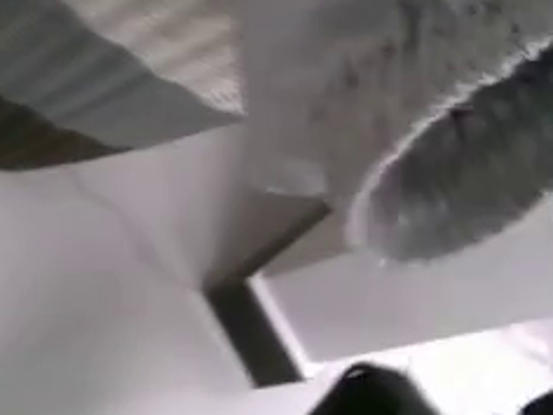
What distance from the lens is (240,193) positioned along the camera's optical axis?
1.109 metres

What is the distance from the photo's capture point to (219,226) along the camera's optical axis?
1067mm

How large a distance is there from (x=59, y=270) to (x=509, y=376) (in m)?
0.858

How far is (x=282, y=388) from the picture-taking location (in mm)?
1061

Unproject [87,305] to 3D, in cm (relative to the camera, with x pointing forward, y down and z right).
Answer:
(89.4, 11.7, -22.4)

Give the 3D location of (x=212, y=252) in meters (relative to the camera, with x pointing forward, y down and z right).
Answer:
(1.045, 0.060, -0.088)

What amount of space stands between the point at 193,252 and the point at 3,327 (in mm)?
294

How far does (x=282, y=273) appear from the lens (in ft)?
3.111

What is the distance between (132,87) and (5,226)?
0.938 feet

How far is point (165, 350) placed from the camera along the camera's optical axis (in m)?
0.955

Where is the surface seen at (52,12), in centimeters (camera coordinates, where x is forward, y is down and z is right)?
(58.7, -15.6, -17.8)

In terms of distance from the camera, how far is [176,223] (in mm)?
1018

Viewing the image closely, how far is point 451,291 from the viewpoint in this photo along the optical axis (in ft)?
2.714

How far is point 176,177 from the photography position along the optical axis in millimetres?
1040

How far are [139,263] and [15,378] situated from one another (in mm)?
220

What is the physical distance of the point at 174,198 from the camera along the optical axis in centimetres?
102.8
